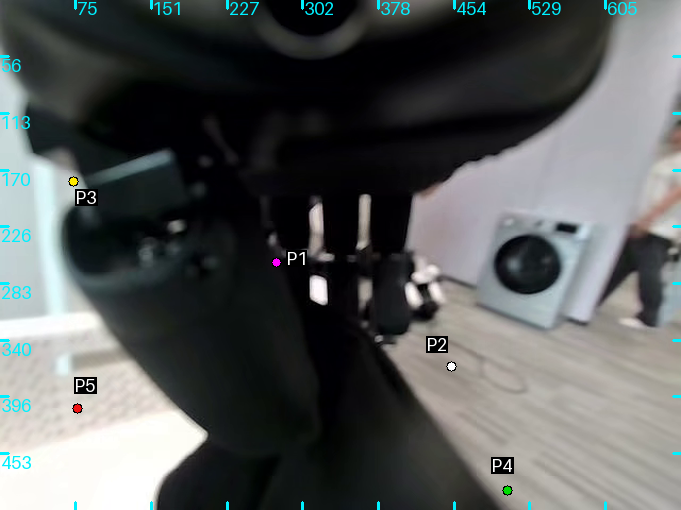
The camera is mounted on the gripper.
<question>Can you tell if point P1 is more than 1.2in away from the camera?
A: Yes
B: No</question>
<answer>A</answer>
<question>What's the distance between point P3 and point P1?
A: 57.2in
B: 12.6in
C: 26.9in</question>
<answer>B</answer>
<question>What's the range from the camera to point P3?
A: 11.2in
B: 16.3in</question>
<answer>A</answer>
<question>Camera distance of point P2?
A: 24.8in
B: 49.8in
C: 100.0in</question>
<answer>B</answer>
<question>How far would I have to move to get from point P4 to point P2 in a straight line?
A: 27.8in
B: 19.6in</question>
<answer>B</answer>
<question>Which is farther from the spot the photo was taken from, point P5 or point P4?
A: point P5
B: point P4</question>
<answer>B</answer>
